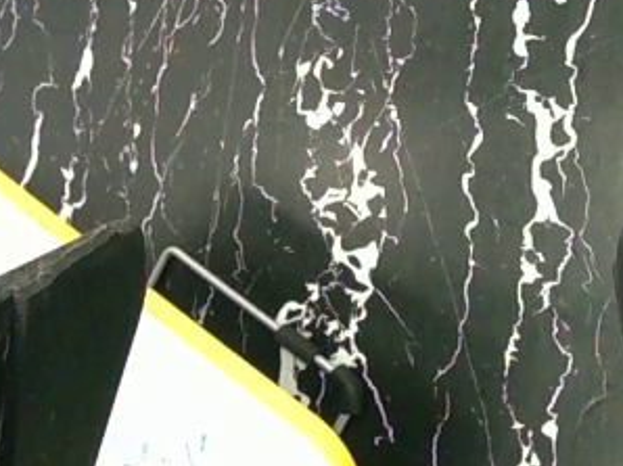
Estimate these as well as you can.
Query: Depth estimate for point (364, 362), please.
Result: The depth is 417 millimeters.
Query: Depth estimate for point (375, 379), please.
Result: The depth is 413 millimeters.
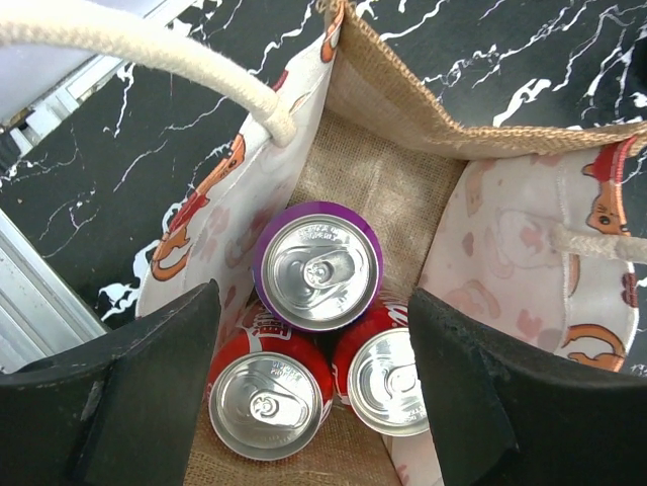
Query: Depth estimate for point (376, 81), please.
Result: The depth is 159 millimeters.
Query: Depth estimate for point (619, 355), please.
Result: The depth is 160 millimeters.
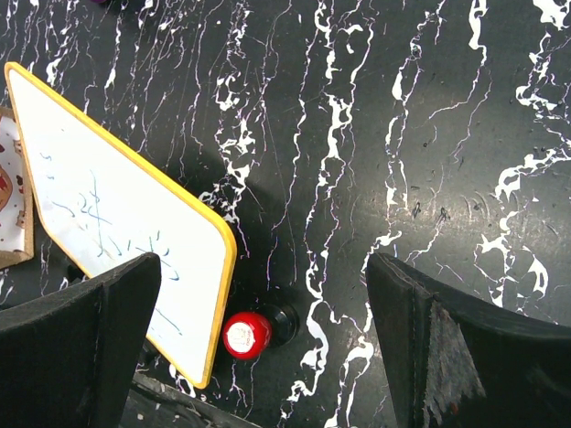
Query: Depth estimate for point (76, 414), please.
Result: The depth is 82 millimeters.
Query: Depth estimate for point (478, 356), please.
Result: The depth is 73 millimeters.
